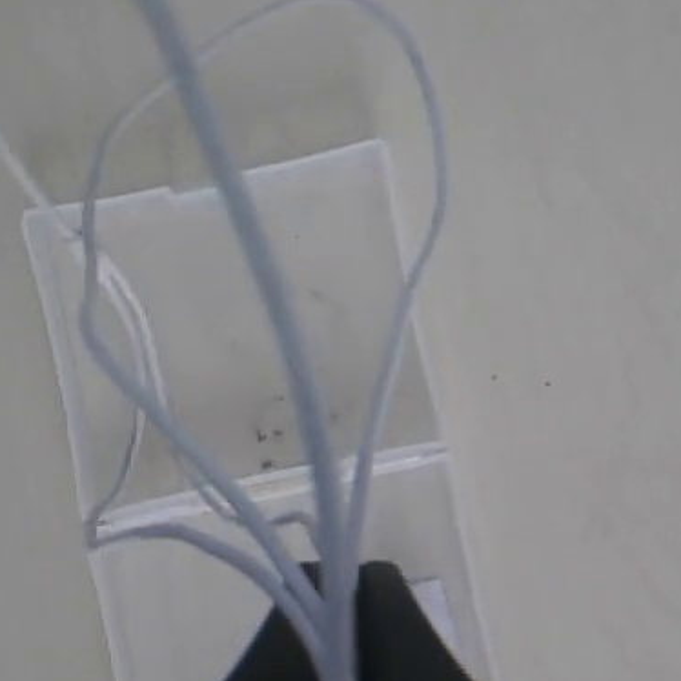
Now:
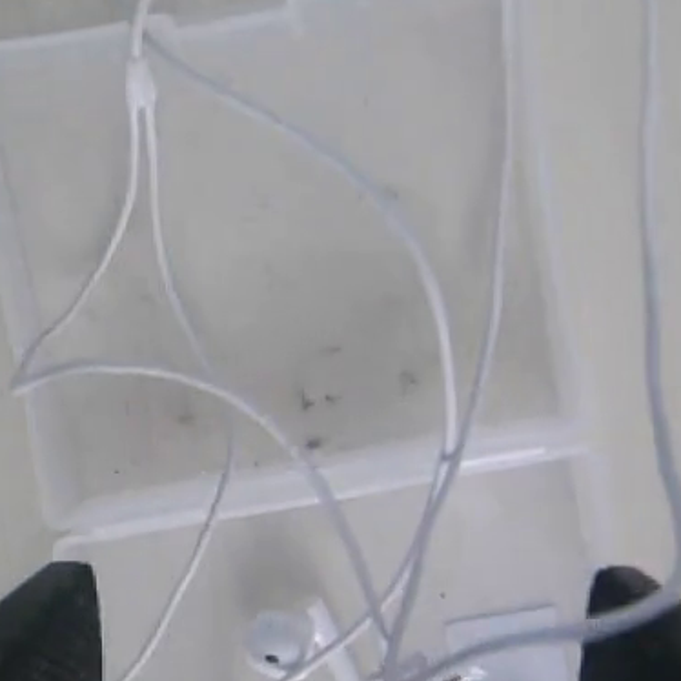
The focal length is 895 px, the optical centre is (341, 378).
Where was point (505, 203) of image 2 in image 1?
[391, 299]
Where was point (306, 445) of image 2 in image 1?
[262, 465]
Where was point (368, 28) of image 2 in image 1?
[298, 192]
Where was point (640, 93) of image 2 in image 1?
[475, 228]
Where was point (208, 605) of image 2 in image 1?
[195, 581]
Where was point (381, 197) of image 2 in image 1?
[309, 297]
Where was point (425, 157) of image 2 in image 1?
[337, 271]
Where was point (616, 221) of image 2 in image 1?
[465, 309]
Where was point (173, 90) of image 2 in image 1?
[173, 233]
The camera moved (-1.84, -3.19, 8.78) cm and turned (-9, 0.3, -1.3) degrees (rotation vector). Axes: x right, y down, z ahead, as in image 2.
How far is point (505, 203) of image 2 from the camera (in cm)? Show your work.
Match in image 1: (391, 299)
Lens distortion: small
With the camera's turn undone = (391, 299) rotated by (9, -0.3, 1.3) degrees = (391, 155)
Parallax in x = 391 - 505 = -114 px
Pixels from centre = 391 - 341 = 50 px
Depth = (focal length · move right - pixels from centre · move ahead) / parallax = (895 · (-1.84) - 50 · 8.78) / (-114) = (-1646.8 - 439) / (-114) = -2085.8 / (-114) = 18.3 cm
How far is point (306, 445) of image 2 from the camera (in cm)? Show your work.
Match in image 1: (262, 465)
Lens distortion: small
With the camera's turn undone = (262, 465) rotated by (9, -0.3, 1.3) degrees = (257, 322)
Parallax in y = 322 - 445 = -123 px
Pixels from centre = 322 - 378 = -56 px
Depth = (focal length · move down - pixels from centre · move ahead) / parallax = (895 · (-3.19) - (-56) · 8.78) / (-123) = (-2855.05 - (-491.68)) / (-123) = -2363.37 / (-123) = 19.2 cm
